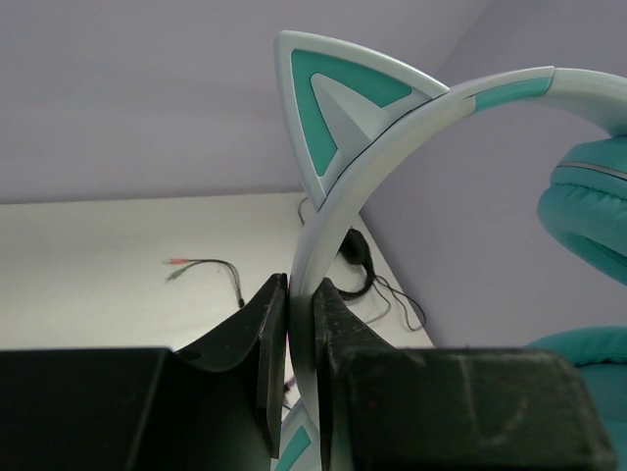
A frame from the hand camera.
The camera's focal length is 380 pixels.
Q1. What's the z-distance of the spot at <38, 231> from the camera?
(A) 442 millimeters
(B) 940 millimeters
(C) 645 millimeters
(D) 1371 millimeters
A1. C

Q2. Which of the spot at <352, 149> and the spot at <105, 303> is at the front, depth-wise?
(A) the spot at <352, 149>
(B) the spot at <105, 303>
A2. A

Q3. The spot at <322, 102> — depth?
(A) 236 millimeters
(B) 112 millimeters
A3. B

